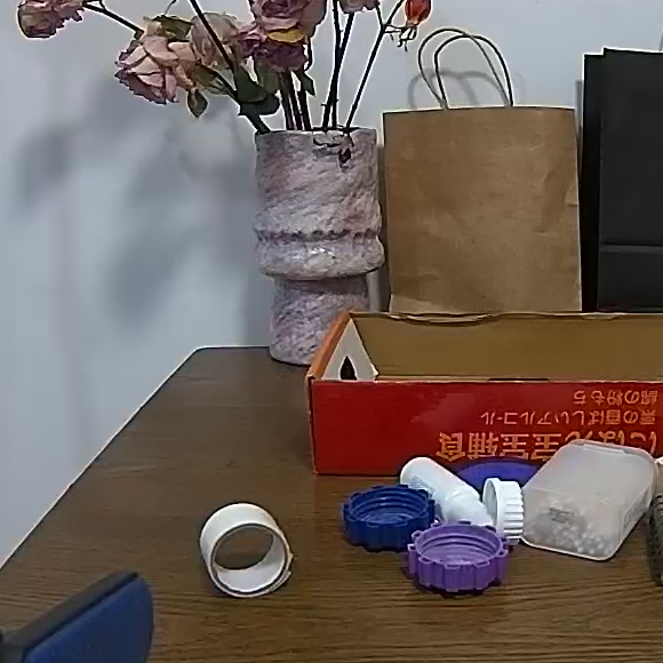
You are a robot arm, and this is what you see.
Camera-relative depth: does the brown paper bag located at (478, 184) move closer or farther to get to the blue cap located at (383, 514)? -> Closer
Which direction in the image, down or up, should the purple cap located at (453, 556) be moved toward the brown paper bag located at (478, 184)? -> Up
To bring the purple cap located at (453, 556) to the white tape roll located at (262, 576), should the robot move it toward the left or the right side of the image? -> Left
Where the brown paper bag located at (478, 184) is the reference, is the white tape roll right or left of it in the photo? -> Left
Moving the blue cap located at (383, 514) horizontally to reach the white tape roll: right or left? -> Left
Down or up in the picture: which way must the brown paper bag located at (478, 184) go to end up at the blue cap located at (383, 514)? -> Down
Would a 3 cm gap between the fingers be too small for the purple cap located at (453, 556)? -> Yes
